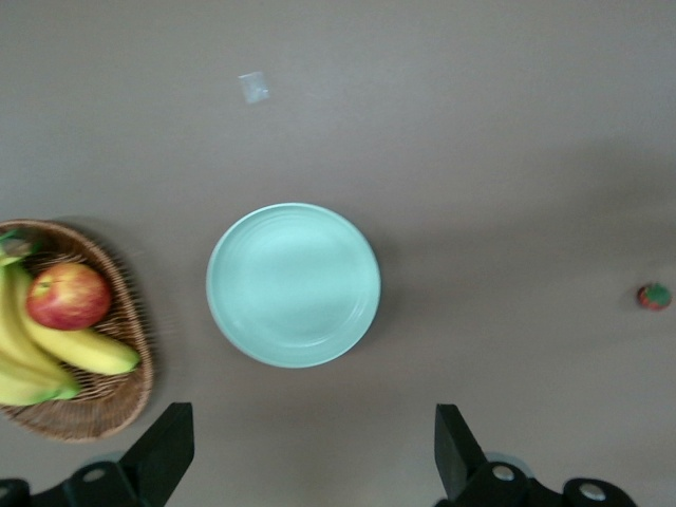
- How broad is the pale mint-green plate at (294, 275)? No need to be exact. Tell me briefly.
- Maybe 199 mm.
